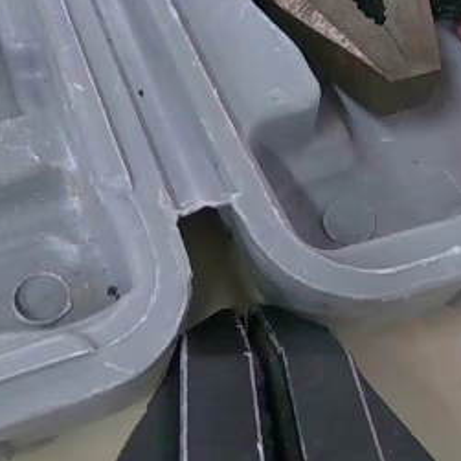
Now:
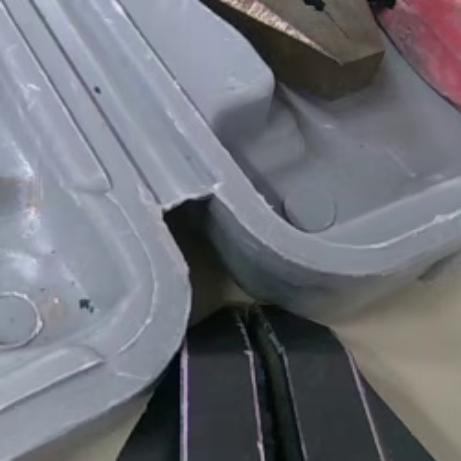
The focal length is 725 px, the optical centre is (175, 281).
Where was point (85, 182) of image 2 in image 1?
[109, 182]
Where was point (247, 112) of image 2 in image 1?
[288, 123]
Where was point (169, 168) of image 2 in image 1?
[195, 174]
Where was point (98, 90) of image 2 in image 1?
[141, 93]
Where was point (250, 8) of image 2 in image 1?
[309, 18]
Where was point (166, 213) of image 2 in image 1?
[181, 218]
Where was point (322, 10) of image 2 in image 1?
[382, 23]
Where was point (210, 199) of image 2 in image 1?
[229, 207]
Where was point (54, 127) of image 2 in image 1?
[93, 126]
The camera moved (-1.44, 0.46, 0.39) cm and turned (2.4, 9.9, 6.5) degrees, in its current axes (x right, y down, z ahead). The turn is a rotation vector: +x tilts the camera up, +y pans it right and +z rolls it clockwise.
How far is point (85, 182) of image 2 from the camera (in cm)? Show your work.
Match in image 1: (109, 182)
Lens distortion: small
With the camera's turn undone = (109, 182) rotated by (-2.4, -9.9, -6.5) degrees = (-29, 226)
Shift in x = -29 - 85 = -114 px
Pixels from centre = -29 - 175 = -204 px
Depth = (focal length * move right - pixels from centre * move ahead) / shift = (725 * (-1.44) - (-204) * 0.39) / (-114) = (-1044 - (-79.56)) / (-114) = -964.44 / (-114) = 8.5 cm
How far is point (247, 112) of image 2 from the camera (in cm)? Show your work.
Match in image 1: (288, 123)
Lens distortion: small
With the camera's turn undone = (288, 123) rotated by (-2.4, -9.9, -6.5) degrees = (145, 151)
Shift in x = 145 - 247 = -102 px
Pixels from centre = 145 - 175 = -30 px
Depth = (focal length * move right - pixels from centre * move ahead) / shift = (725 * (-1.44) - (-30) * 0.39) / (-102) = (-1044 - (-11.7)) / (-102) = -1032.3 / (-102) = 10.1 cm
